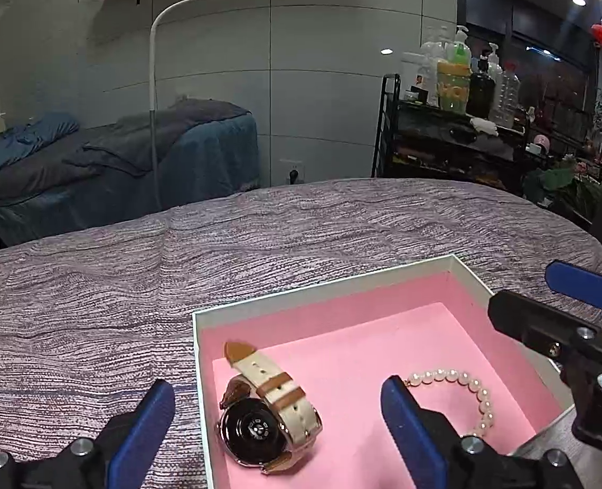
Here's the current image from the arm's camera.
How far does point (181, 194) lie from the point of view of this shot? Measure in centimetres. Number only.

88.0

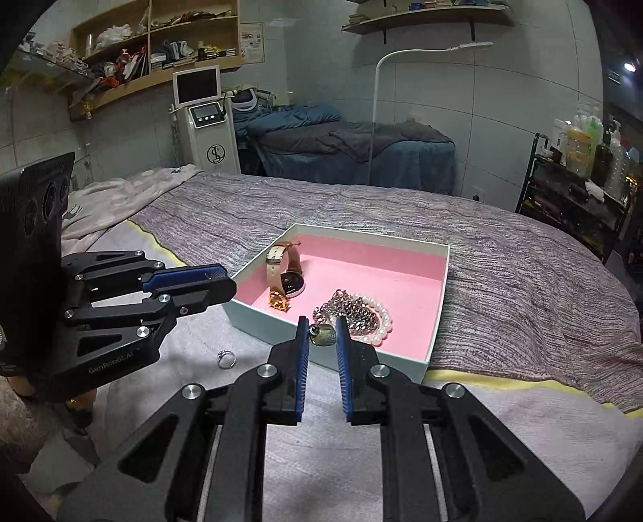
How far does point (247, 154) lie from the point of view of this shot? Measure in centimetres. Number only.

186.9

